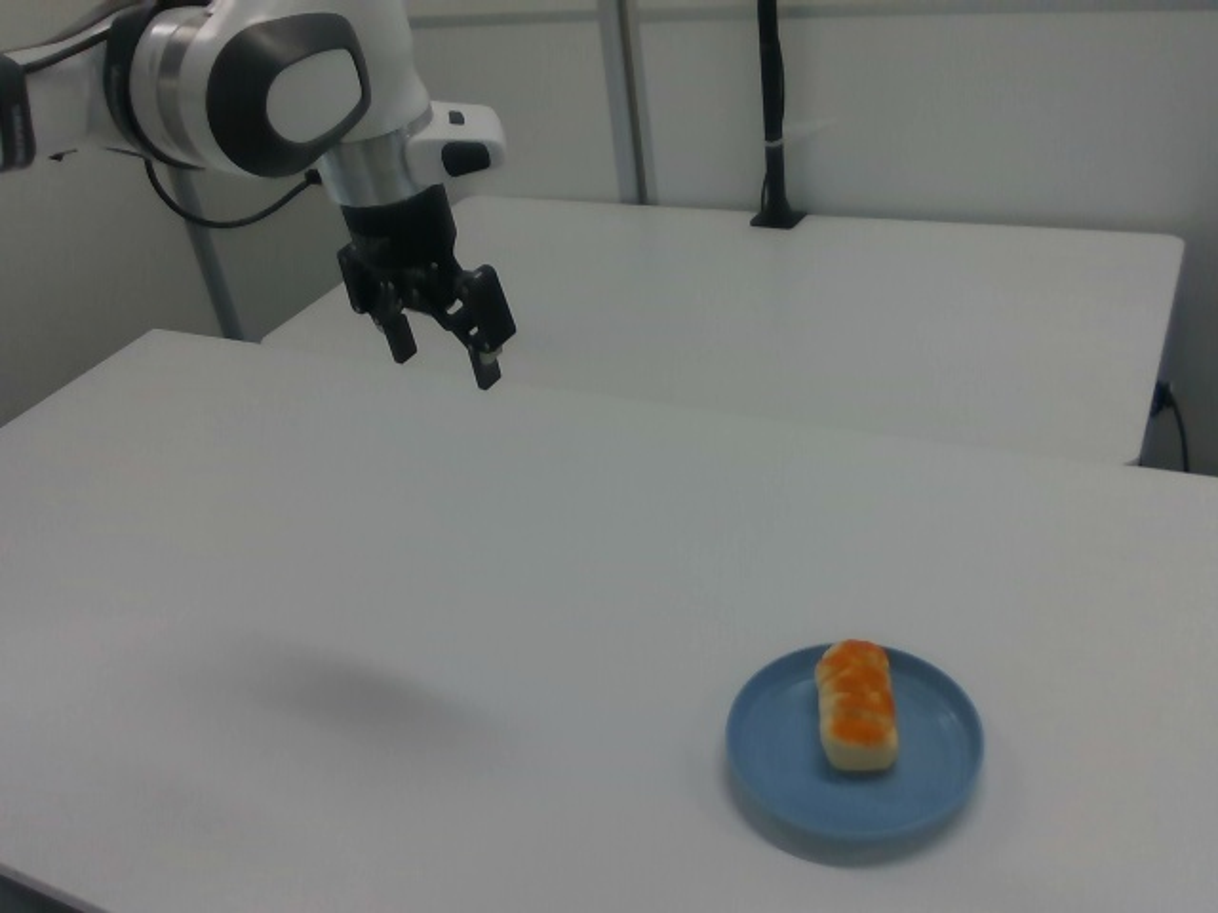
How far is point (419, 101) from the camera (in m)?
0.778
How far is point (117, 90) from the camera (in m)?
0.705
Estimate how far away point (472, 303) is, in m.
0.837
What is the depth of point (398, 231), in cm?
81.2
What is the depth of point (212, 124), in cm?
66.7
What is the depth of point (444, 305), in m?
0.866
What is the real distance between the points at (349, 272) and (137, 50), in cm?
24.7
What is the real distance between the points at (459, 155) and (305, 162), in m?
0.118
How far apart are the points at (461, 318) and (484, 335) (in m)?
0.027
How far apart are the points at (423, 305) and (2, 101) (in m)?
0.305
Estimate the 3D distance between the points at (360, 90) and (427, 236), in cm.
13.1
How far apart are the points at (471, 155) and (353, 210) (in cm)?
9.7
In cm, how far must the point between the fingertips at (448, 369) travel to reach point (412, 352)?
4.4
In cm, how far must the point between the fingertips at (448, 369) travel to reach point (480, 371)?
5.3
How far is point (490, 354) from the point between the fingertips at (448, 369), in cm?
6.0
